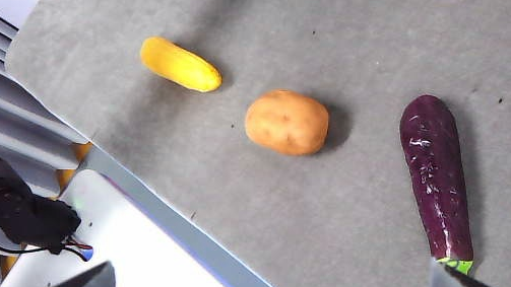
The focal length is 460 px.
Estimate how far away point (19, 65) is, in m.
0.77
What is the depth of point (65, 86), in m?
0.69
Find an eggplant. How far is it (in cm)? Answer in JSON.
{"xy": [428, 125], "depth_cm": 38.4}
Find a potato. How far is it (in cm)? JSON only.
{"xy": [285, 122], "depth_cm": 43.3}
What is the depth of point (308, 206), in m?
0.46
